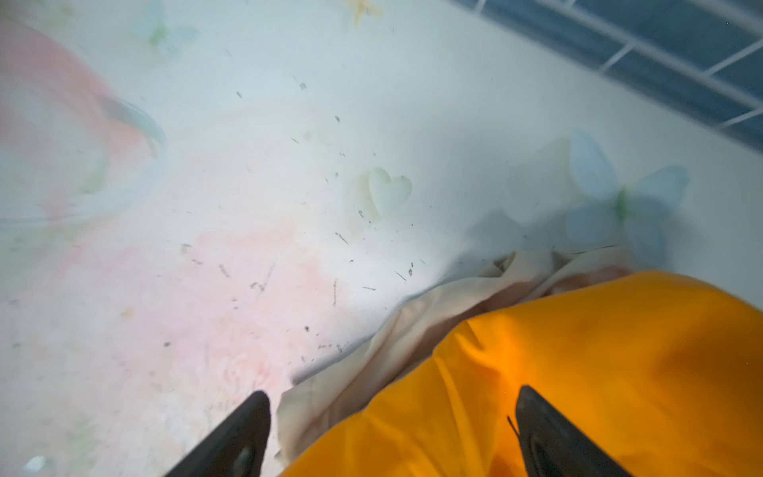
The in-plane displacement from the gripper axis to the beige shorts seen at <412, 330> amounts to 1.9 cm right and 4.1 cm down.
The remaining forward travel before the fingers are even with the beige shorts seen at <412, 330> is 7.6 cm.
